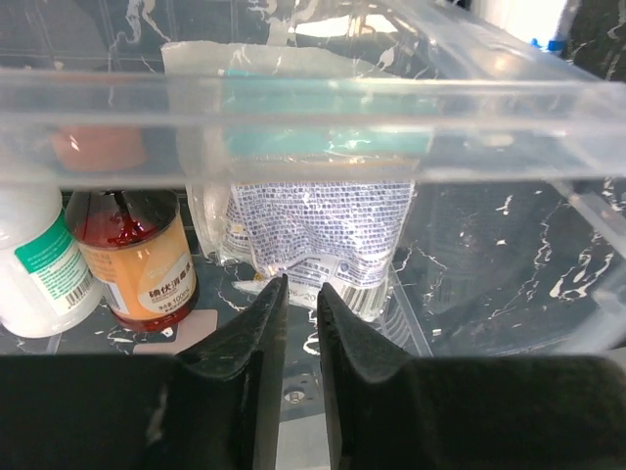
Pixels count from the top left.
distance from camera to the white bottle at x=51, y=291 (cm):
16.2
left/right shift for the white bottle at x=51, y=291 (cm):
10.7 to the left
